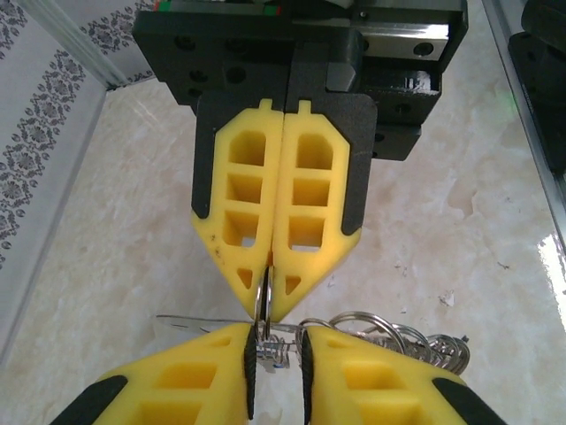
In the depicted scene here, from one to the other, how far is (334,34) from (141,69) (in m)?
0.803

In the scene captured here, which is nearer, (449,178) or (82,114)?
(449,178)

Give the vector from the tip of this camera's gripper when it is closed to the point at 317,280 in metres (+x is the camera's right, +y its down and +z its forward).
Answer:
(0.011, -0.015, 0.009)

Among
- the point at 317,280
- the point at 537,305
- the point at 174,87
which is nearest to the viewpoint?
the point at 317,280

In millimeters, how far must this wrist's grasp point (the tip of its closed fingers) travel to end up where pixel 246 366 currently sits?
14

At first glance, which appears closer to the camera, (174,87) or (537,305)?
(174,87)

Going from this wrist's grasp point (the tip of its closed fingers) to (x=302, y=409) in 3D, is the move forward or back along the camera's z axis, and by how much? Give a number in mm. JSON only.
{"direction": "forward", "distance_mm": 240}

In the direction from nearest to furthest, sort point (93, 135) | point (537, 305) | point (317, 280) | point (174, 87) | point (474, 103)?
point (317, 280) → point (174, 87) → point (537, 305) → point (474, 103) → point (93, 135)

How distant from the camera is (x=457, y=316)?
320 mm

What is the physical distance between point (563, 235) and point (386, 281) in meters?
0.165

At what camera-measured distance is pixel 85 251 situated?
54.9 centimetres

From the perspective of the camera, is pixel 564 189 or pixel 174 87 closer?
pixel 174 87

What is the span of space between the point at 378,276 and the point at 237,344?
1.016ft

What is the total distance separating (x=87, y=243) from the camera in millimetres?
557

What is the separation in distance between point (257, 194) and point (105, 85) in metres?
0.832

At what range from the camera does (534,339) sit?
29.1cm

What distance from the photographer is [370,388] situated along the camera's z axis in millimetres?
74

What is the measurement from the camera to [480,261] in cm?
33.3

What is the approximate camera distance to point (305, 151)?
106mm

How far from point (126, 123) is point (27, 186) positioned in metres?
0.204

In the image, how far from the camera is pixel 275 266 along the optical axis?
103 mm

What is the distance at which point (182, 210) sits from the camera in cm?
51.0

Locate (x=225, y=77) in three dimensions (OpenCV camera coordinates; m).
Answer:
(-0.016, -0.044, 0.110)

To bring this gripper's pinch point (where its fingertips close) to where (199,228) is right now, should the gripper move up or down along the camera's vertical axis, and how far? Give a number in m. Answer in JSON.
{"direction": "up", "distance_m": 0.030}

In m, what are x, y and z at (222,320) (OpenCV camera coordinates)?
(-0.064, 0.123, 0.408)

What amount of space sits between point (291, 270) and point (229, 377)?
4.3 centimetres

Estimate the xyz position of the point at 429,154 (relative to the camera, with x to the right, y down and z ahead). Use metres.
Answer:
(0.177, -0.071, 0.403)
